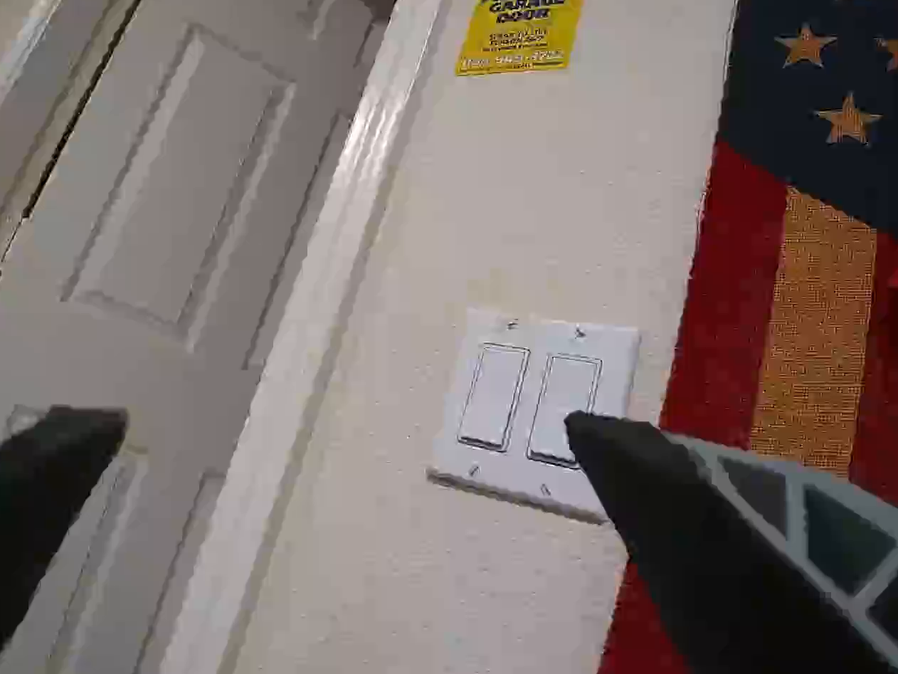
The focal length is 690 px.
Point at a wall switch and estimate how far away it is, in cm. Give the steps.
Location: (526, 374)
Edges: (515, 498), (552, 321)
Span in the image = √((552 - 515)² + (498 - 321)²) = 181 px
Physical span ≈ 11.1 cm
Distance from the camera = focal length × physical span / span in the image = 690 × 11.1 / 181 = 42.3 cm
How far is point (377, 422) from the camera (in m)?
0.47
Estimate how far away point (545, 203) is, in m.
0.48
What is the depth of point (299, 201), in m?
1.41
